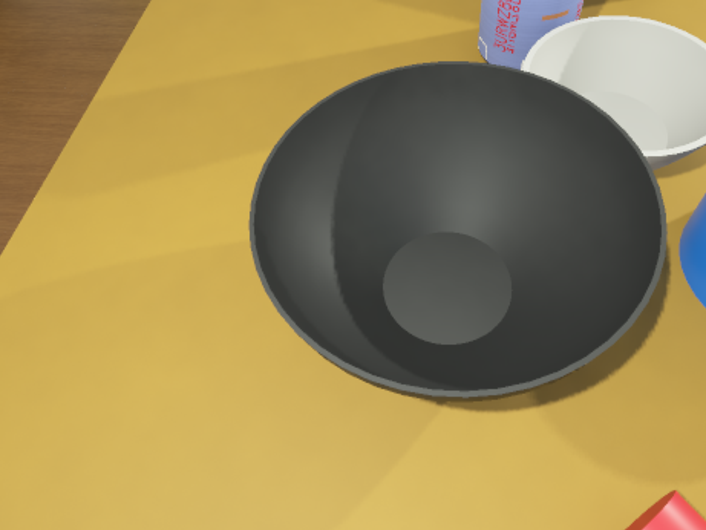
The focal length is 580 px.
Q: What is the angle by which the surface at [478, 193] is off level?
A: About 47°.
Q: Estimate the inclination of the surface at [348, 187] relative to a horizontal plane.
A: About 54°.
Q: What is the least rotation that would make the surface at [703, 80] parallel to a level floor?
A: About 66°.
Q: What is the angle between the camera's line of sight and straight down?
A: About 32°.
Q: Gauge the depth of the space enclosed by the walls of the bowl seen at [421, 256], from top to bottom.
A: About 8 cm.
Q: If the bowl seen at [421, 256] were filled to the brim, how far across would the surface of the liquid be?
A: About 17 cm.
